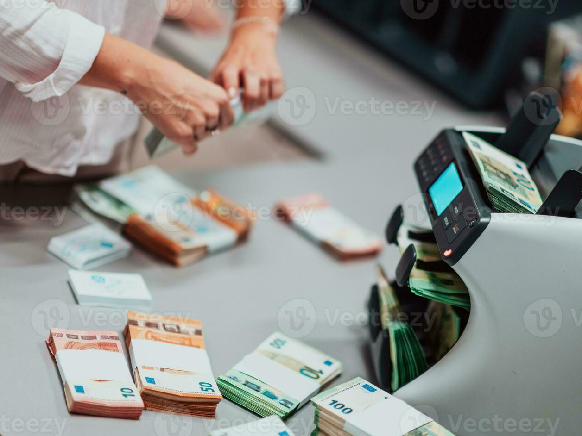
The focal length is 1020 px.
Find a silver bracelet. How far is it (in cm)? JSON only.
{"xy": [256, 21], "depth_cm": 117.9}
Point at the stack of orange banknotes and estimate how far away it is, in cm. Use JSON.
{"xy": [190, 227], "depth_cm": 111.3}
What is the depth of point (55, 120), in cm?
102.9
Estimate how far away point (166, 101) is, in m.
1.00
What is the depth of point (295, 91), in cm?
156.7
